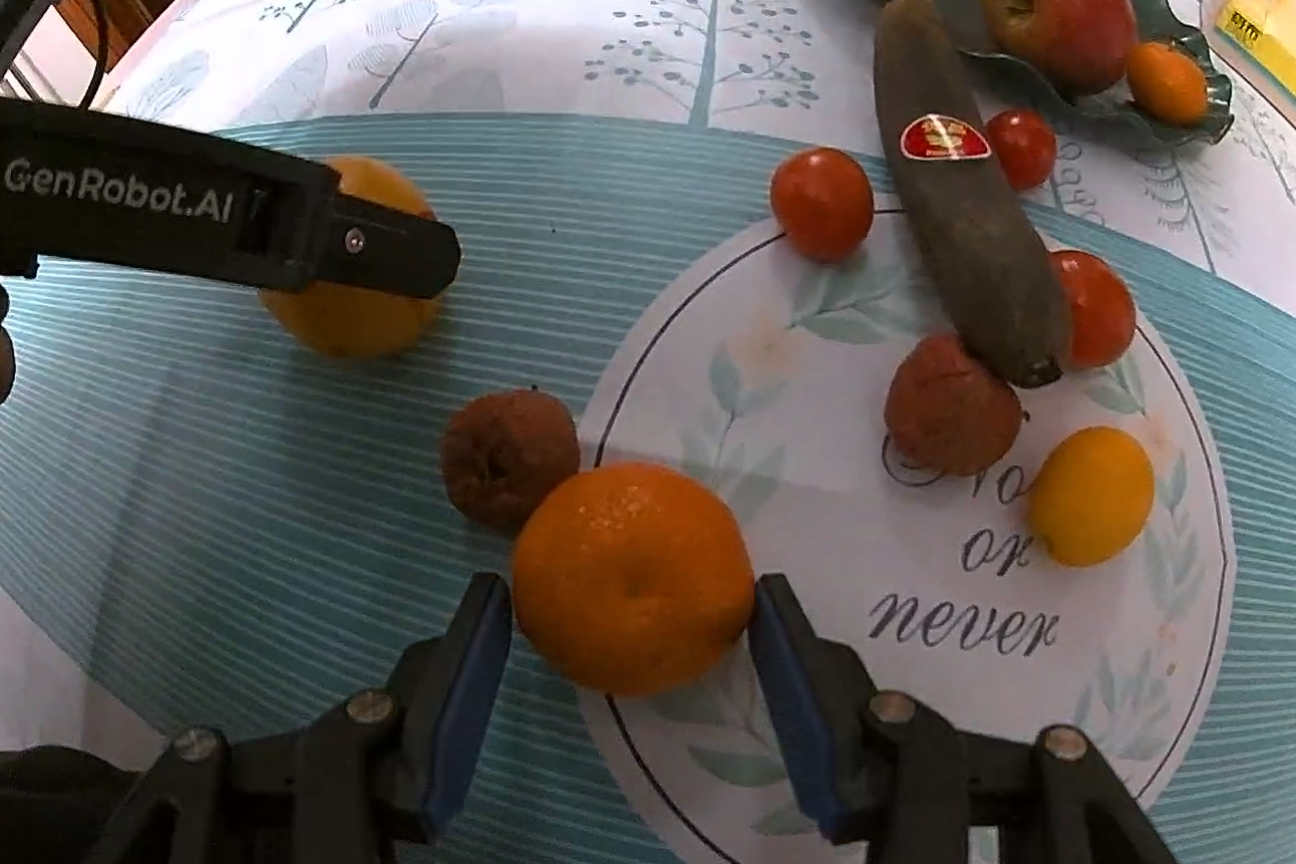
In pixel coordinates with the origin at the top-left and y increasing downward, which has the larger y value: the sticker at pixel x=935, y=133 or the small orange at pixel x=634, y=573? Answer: The small orange
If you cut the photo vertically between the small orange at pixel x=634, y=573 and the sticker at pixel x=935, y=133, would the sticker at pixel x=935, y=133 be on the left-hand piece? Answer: No
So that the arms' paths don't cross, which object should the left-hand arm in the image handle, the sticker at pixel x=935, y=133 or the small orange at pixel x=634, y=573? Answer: The small orange
